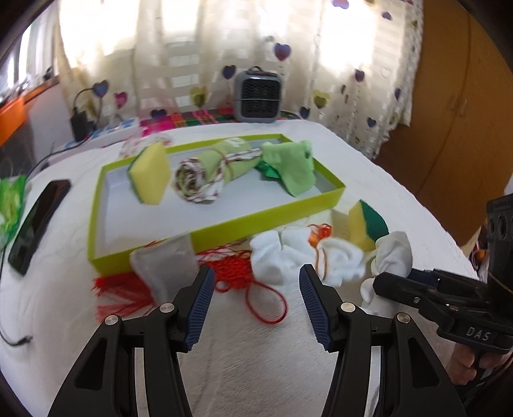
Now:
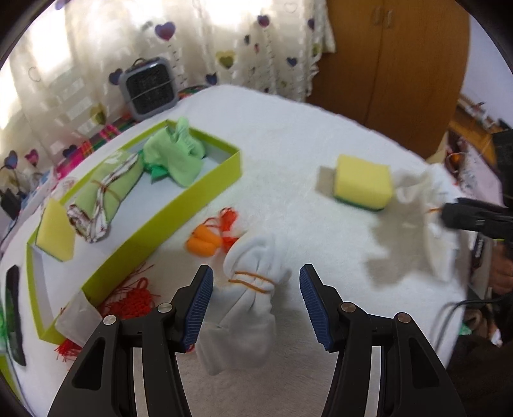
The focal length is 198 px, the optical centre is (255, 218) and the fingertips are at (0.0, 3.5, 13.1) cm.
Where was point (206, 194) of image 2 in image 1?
[309, 209]
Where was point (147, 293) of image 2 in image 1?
[248, 263]
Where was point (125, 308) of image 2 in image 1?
[222, 268]
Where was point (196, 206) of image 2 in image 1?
[299, 214]
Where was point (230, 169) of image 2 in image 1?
[331, 199]
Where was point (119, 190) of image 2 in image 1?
[236, 170]
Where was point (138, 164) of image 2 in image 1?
[258, 159]
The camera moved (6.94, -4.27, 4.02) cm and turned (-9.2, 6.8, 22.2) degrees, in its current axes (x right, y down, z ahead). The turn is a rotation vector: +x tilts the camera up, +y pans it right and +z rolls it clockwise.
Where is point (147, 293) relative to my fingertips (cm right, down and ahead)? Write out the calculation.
In image 1: (248, 263)
Lens distortion: too large to triangulate
Depth by eye ≈ 13.0 cm
Right of the camera ≈ -8.5 cm
Down from the camera ≈ 5.9 cm
From the fingertips = (right, down, depth) − fingertips = (-8.5, 5.9, 13.0) − (0.0, 3.5, 13.1) = (-8.5, 2.4, -0.1) cm
If I closed now, would that point be between the fingertips? no
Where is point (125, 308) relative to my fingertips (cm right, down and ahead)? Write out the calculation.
In image 1: (222, 268)
Lens distortion: too large to triangulate
Depth by eye ≈ 11.9 cm
Right of the camera ≈ -10.3 cm
Down from the camera ≈ 7.1 cm
From the fingertips = (right, down, depth) − fingertips = (-10.3, 7.1, 11.9) − (0.0, 3.5, 13.1) = (-10.3, 3.6, -1.2) cm
If I closed now, would that point be between the fingertips? no
